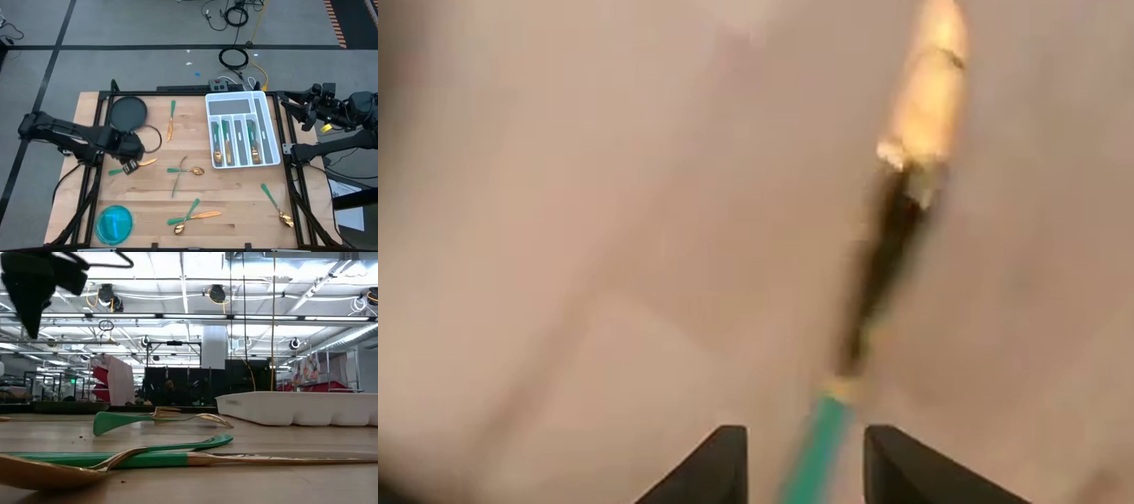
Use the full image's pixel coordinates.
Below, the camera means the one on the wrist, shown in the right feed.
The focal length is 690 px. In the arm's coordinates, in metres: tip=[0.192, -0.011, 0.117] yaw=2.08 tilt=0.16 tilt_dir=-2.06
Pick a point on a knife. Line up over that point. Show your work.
Knife: pixel (871, 316)
Going straight down, the gripper lands at: (801, 315)
Gap right in the image ~ 0.023 m
Gap up in the image ~ 0.000 m
Image right, in the arm's axes = (cos(yaw), sin(yaw)) = (cos(2.08), sin(2.08)) = (-0.487, 0.873)
Image up, in the arm's axes = (-sin(yaw), cos(yaw)) = (-0.873, -0.487)
Move = gap right * image right + gap up * image up = 0.023 * (-0.487, 0.873) + 0.000 * (-0.873, -0.487) = (-0.011, 0.020) m
Target = tip + move = (0.192, -0.011) + (-0.011, 0.020) = (0.181, 0.009) m
Length of the move = sqrt((-0.011)**2 + 0.020**2) = 0.023 m
Already lined up (within 0.02 m)? 0.023 >= 0.02, so no
